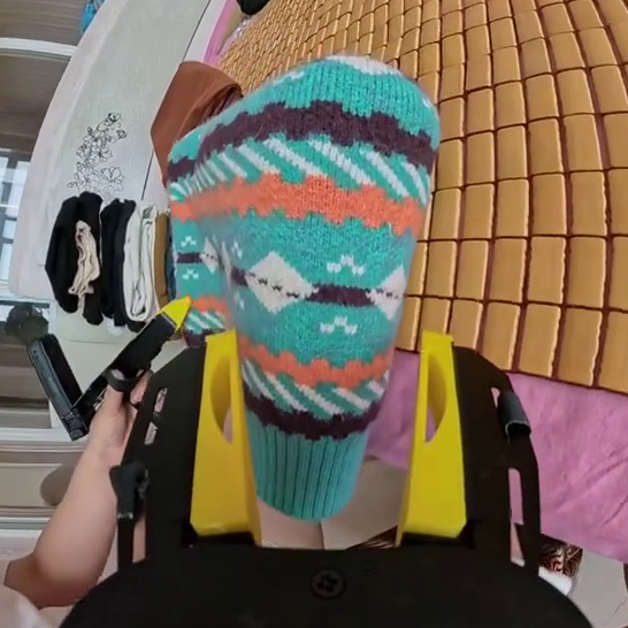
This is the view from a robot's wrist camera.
pixel (461, 75) camera depth (millimeters): 229
pixel (609, 206) camera range (millimeters): 144
pixel (132, 97) camera depth (millimeters): 1017
pixel (556, 114) or pixel (81, 361) farther away: pixel (81, 361)
estimated 3D distance, pixel (133, 73) to pixel (132, 97) (millimeters): 118
